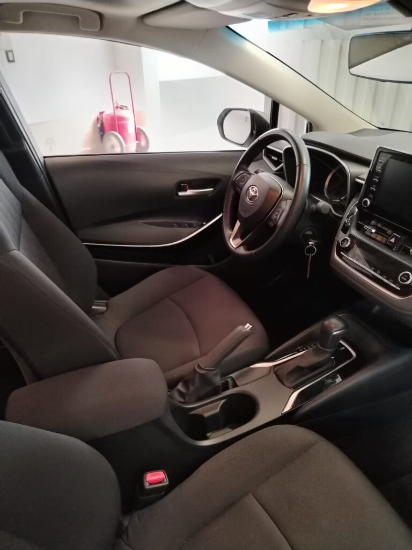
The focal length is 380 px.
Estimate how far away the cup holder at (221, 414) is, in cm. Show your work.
Edges: (185, 431), (256, 401)
True size ≈ 17.3 cm
Size in pixels = √((256 - 185)² + (431 - 401)²) = 77 px
Distance = focal length × true size / size in pixels = 380 × 17.3 / 77 = 85.4 cm
